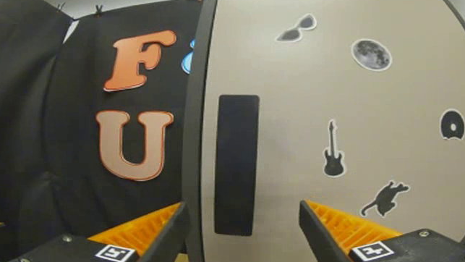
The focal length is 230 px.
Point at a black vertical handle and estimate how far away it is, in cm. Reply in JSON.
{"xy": [236, 165], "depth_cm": 20.5}
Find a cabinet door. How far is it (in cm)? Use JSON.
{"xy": [349, 140], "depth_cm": 20.2}
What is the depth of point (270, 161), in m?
0.204
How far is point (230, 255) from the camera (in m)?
0.180
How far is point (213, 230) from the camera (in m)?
0.188
